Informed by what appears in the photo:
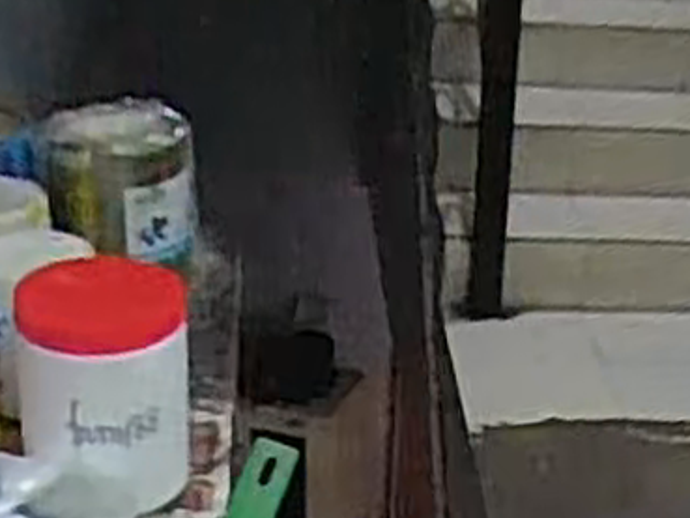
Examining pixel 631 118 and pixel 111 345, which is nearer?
pixel 111 345

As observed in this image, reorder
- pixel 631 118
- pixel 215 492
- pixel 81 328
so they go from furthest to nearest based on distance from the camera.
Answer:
1. pixel 631 118
2. pixel 215 492
3. pixel 81 328

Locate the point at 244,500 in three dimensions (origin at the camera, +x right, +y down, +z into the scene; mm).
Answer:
(-38, 93, 553)

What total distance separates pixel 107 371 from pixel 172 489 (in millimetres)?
101

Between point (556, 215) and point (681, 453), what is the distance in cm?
55.3

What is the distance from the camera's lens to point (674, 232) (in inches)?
109.52

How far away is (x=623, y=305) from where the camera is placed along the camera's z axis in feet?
9.395

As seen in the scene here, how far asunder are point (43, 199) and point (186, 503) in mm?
292

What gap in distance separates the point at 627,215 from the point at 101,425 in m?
1.936

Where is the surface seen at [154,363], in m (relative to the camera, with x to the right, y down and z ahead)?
(-0.113, 0.064, 0.880)

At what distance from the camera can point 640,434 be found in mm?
2538

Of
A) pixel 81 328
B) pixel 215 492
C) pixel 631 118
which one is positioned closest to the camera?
pixel 81 328

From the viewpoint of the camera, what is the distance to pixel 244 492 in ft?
1.819

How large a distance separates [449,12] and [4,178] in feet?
5.963

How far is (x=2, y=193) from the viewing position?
1.100 m

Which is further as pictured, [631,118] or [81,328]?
[631,118]

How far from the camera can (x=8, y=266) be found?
974 millimetres

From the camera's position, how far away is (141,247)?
45.94 inches

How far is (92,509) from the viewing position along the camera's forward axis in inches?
35.08

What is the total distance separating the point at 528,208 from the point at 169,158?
5.857 feet

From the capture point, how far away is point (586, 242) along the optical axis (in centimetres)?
268.0

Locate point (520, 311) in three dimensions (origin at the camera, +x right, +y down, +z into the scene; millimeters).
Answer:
(369, 109, 2955)
